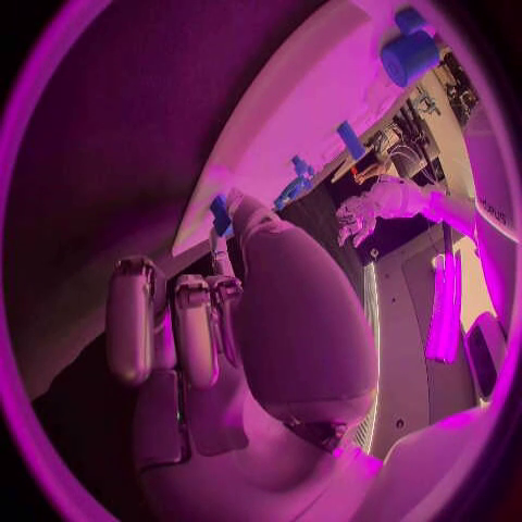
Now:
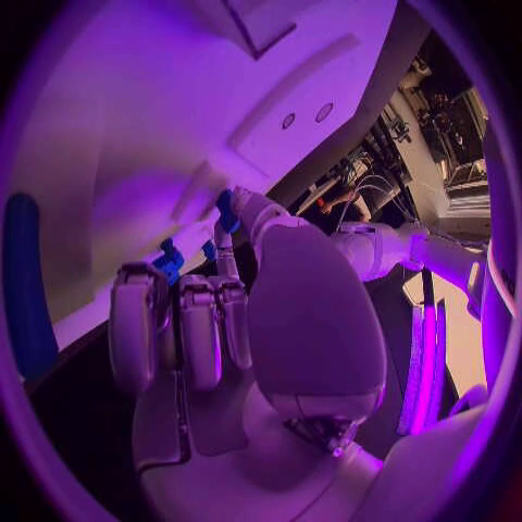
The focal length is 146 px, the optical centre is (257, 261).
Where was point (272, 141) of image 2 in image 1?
[359, 128]
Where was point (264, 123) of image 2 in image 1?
[362, 122]
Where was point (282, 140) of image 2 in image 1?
[361, 127]
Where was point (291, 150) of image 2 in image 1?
[361, 130]
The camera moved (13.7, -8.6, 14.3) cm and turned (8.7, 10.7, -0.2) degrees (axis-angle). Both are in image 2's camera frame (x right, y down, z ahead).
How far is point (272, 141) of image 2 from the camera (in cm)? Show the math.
Same point in image 1: (359, 128)
Lens distortion: too large to triangulate
Depth by eye ≈ 10.4 cm
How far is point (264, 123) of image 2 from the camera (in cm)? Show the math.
Same point in image 1: (362, 122)
Lens distortion: too large to triangulate
Depth by eye ≈ 8.0 cm
